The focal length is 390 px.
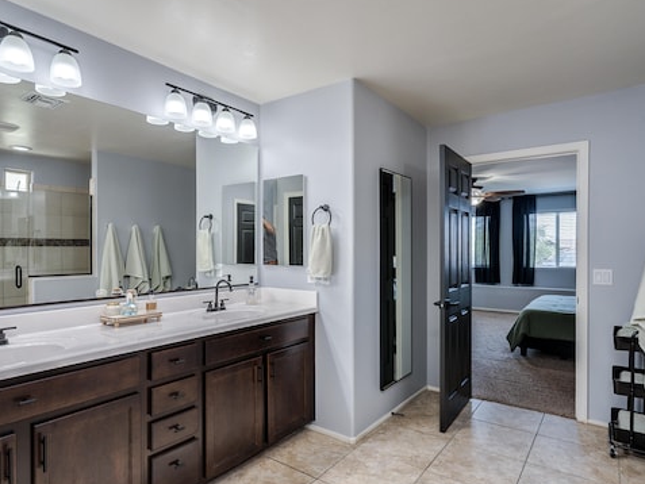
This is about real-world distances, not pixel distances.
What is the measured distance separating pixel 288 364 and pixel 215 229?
111 cm

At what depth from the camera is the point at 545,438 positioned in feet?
9.07

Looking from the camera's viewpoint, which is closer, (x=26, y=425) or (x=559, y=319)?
(x=26, y=425)

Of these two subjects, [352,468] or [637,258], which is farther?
[637,258]

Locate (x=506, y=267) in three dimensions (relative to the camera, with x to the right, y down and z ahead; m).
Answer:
(3.84, 0.53, 8.33)

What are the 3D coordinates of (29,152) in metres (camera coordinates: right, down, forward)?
(-1.51, -0.46, 1.99)

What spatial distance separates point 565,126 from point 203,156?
280 cm

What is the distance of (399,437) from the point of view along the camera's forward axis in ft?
9.11

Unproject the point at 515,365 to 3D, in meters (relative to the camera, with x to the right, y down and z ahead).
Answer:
(2.21, 1.42, 4.54)

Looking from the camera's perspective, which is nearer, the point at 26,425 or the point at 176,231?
the point at 26,425

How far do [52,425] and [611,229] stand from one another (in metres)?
3.59

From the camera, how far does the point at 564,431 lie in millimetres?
2868

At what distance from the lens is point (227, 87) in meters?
2.83

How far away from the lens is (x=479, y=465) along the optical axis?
241 centimetres

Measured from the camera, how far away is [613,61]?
2489 mm

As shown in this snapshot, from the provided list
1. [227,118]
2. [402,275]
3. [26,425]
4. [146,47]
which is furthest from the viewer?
[402,275]

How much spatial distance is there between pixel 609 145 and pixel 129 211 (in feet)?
11.2

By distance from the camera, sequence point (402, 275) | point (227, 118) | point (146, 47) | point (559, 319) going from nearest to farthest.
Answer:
point (146, 47)
point (227, 118)
point (402, 275)
point (559, 319)

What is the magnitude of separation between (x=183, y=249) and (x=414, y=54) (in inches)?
75.9

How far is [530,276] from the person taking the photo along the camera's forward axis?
7963 millimetres

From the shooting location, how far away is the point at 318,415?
9.36ft

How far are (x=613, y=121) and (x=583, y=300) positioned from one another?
135 centimetres

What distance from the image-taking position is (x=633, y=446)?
2.50 m
